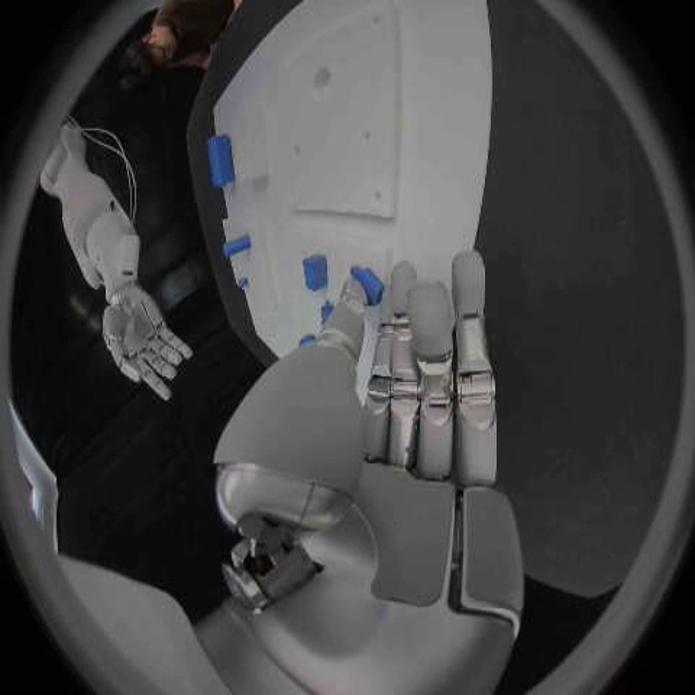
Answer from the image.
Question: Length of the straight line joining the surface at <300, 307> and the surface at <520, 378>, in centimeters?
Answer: 22.9 centimeters

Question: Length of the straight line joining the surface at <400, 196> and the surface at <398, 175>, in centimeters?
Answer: 1.0 centimeters

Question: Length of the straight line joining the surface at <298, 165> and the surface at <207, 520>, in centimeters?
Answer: 101.4 centimeters

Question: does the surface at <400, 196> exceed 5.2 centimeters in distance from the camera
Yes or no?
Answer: Yes

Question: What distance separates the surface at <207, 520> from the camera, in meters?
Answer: 0.570 meters

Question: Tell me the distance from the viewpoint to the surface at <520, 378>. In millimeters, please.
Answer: 101 millimeters

